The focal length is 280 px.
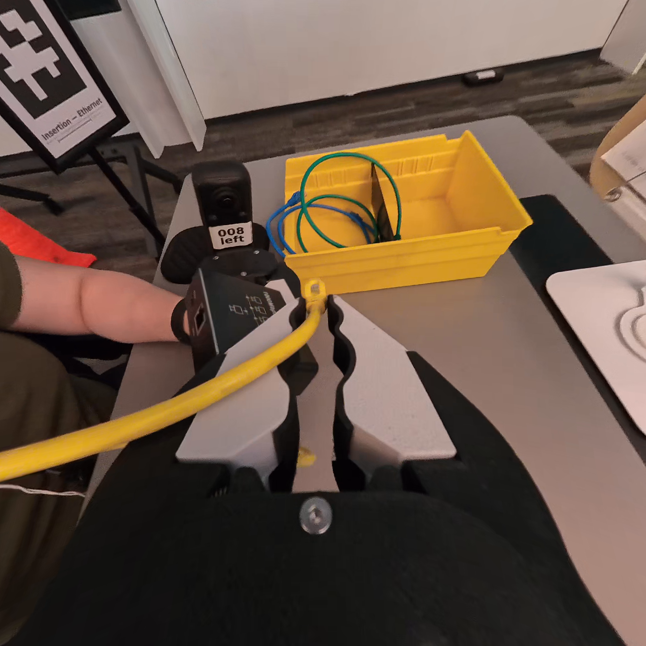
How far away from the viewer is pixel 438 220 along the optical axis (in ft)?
1.538

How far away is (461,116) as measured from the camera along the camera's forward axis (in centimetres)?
205.2

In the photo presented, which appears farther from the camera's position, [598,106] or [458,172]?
[598,106]

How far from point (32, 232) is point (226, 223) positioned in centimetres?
184.7

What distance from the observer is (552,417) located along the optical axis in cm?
29.9

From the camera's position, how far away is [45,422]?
0.322 metres

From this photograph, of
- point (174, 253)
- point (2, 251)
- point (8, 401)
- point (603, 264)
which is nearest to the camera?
point (8, 401)

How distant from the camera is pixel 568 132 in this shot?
5.904 feet

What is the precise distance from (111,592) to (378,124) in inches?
104.42

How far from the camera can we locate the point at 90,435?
0.061 m

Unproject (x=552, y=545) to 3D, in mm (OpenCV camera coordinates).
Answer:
(41, 40, 50)

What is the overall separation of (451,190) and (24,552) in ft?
2.361

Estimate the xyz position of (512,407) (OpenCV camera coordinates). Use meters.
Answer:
(0.209, 0.093, 0.308)

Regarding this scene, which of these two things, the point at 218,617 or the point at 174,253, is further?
the point at 174,253

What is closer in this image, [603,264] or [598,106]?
[603,264]

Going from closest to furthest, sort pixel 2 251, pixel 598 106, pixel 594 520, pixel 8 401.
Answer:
pixel 594 520 → pixel 8 401 → pixel 2 251 → pixel 598 106

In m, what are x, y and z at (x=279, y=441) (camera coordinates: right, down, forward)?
(-0.011, 0.030, 0.071)

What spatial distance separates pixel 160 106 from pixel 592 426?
298.2 centimetres

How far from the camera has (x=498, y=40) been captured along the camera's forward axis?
2174 mm

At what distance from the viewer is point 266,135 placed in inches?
88.63

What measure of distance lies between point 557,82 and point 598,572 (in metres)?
3.248

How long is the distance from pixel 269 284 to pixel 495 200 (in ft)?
1.054

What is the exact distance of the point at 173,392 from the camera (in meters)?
0.364
